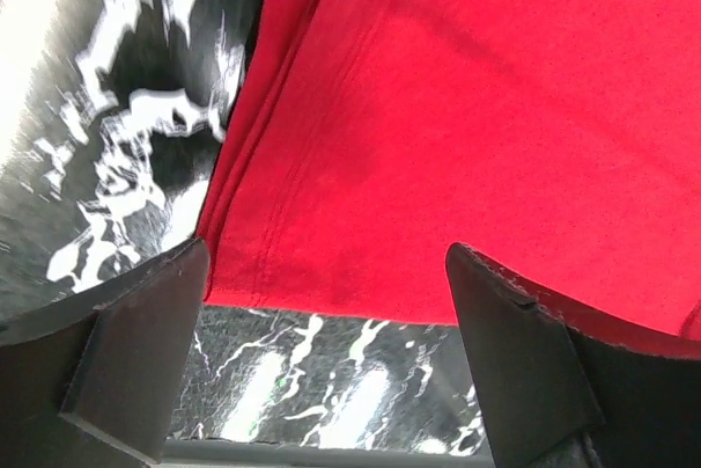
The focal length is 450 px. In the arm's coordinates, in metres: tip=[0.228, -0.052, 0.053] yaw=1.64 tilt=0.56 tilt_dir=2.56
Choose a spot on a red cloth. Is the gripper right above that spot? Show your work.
Red cloth: at (478, 80)
Going straight down, the gripper lands at: (291, 201)
Offset right in the picture ≈ 0.085 m
Offset up in the picture ≈ 0.044 m
Picture right, in the arm's axes = (cos(yaw), sin(yaw)) = (cos(1.64), sin(1.64)) = (-0.069, 0.998)
Picture up, in the arm's axes = (-sin(yaw), cos(yaw)) = (-0.998, -0.069)
Move = offset right × picture right + offset up × picture up = 0.085 × (-0.069, 0.998) + 0.044 × (-0.998, -0.069) = (-0.050, 0.082) m
Goal = tip + move = (0.228, -0.052) + (-0.050, 0.082) = (0.178, 0.030) m
Length of the move = √((-0.050)² + 0.082²) = 0.096 m
Lined up (within 0.02 m)? 0.096 ≥ 0.02, so no
